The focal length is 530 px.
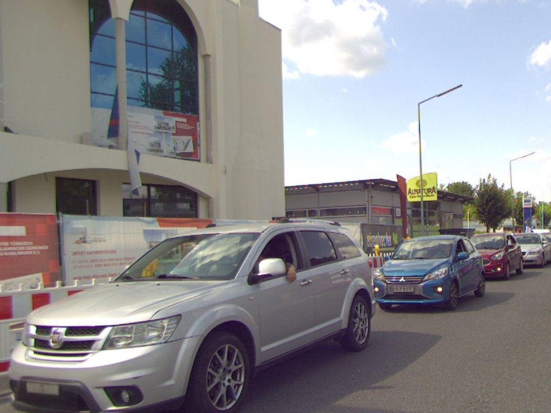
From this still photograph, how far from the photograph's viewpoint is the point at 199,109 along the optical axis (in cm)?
2274

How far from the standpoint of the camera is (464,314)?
8.82 metres

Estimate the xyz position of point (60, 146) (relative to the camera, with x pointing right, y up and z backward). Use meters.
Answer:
(-6.39, 1.72, -17.03)

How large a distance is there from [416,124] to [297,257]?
2345 cm

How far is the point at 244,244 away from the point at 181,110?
1804cm

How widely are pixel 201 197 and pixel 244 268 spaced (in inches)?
699

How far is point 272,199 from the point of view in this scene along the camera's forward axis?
87.8 ft

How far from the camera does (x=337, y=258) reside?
6.87m

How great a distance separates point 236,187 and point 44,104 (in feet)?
27.3

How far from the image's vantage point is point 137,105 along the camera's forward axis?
70.2 feet

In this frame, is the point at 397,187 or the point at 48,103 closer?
the point at 48,103

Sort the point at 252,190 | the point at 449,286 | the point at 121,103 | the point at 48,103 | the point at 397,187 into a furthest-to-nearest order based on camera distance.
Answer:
the point at 397,187
the point at 252,190
the point at 121,103
the point at 48,103
the point at 449,286

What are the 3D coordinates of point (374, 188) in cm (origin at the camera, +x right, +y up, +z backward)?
(667, 116, -3536)

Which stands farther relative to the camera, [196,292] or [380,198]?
[380,198]

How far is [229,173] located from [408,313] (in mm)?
15694

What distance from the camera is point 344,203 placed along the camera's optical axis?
3543 cm

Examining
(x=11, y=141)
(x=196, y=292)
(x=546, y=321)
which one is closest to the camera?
(x=196, y=292)

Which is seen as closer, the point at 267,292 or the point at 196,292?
the point at 196,292

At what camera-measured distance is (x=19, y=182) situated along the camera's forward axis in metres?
17.7

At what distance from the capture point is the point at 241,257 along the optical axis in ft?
16.8

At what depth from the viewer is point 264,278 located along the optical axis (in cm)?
522

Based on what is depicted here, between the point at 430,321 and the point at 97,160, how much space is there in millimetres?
13109

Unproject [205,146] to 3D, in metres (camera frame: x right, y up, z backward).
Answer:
(-2.79, 2.34, -22.44)
